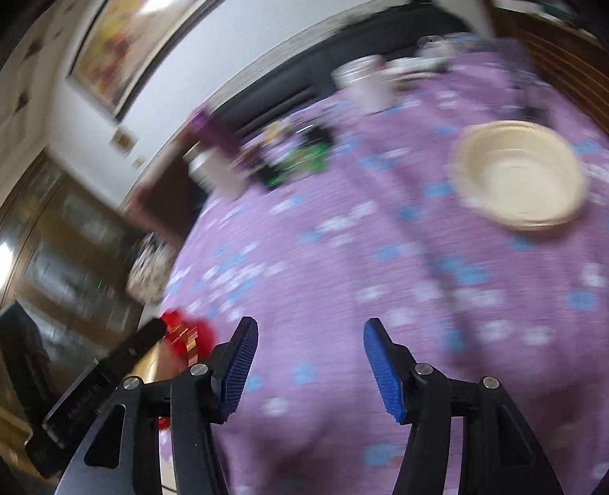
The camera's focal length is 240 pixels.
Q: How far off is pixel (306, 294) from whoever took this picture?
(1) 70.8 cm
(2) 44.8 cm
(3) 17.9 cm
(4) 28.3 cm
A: 4
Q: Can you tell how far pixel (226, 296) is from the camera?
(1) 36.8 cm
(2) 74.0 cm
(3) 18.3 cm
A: 1
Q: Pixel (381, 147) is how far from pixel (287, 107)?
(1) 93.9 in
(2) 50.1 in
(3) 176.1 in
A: 2
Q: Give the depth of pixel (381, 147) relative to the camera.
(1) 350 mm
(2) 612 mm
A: 1
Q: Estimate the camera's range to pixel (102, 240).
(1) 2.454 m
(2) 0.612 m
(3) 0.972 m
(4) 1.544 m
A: 1
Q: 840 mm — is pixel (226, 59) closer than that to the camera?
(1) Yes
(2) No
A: 2
